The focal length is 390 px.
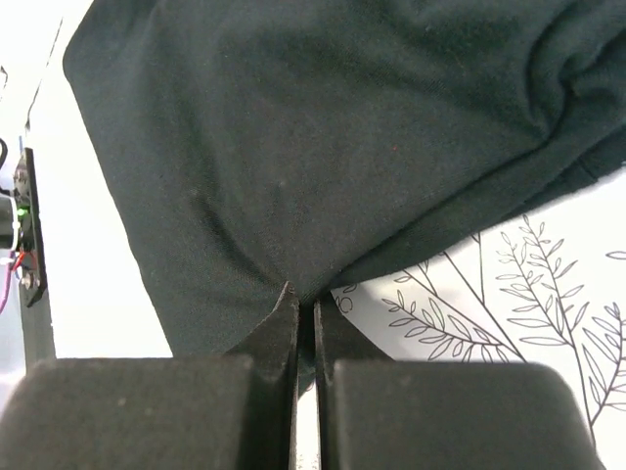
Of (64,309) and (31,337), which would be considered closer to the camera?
(64,309)

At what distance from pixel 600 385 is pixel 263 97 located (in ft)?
0.480

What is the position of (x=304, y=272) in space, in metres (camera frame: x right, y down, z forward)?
(-0.003, 0.012, 0.143)

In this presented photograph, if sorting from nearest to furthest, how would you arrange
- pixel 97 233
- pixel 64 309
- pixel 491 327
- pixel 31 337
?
1. pixel 491 327
2. pixel 97 233
3. pixel 64 309
4. pixel 31 337

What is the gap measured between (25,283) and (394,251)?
0.490 meters

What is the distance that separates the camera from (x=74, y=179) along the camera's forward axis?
354 mm

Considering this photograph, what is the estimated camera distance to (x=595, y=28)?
0.090m

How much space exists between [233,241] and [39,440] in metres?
0.142

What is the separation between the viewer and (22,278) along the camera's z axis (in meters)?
0.457

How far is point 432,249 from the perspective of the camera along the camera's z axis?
11.9cm

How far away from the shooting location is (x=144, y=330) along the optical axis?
9.89 inches

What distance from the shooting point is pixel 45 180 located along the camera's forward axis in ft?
1.387

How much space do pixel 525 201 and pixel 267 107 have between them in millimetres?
104

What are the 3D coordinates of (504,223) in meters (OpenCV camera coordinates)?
(0.054, -0.004, 0.107)

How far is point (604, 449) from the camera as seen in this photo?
91 mm

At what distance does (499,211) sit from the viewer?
4.18 inches

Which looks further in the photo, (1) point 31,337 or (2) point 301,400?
(1) point 31,337
